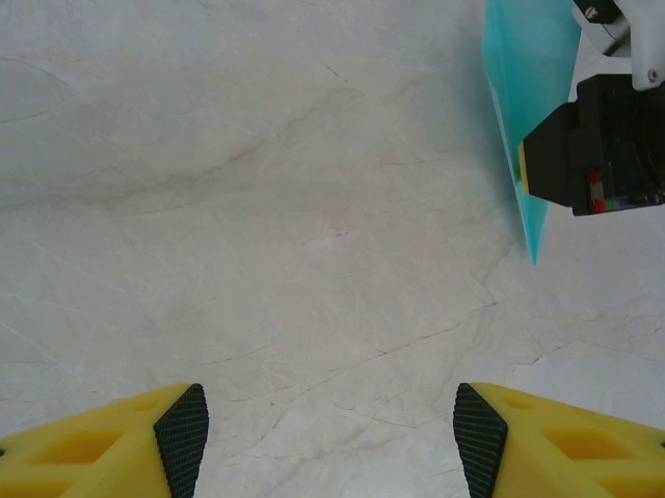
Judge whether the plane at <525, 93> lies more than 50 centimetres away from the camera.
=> no
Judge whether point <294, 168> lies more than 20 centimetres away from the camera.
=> yes
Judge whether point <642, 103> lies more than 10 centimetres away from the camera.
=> yes
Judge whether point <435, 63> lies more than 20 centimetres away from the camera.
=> yes
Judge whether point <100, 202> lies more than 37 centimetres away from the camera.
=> no
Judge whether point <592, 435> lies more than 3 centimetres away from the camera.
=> yes
